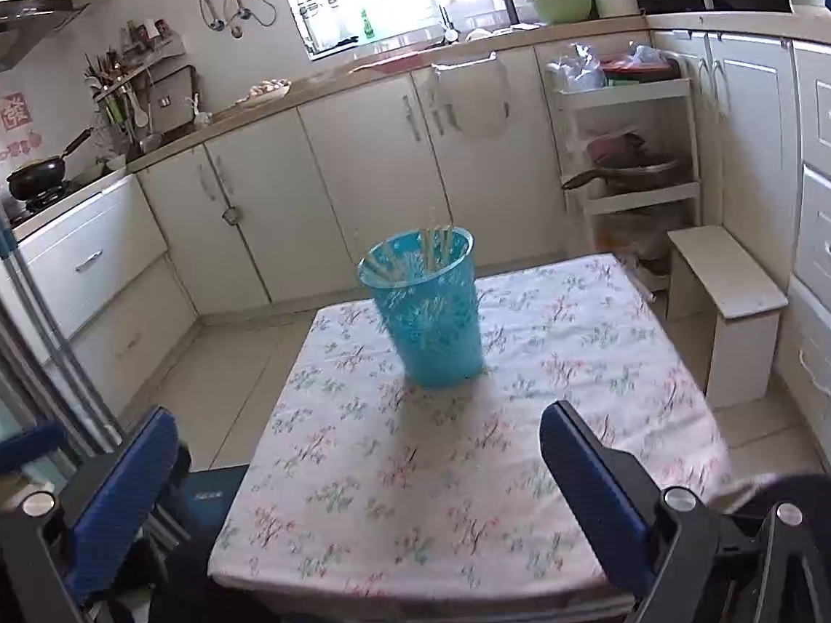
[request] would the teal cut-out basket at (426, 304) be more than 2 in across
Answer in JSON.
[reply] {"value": true}
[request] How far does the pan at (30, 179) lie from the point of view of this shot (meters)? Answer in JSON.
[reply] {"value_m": 1.330}
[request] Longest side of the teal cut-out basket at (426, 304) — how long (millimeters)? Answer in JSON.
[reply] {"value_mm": 193}
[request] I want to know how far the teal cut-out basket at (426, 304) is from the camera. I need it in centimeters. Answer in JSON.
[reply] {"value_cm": 45.4}
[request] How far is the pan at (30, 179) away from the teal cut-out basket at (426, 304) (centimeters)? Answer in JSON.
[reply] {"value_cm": 164.1}
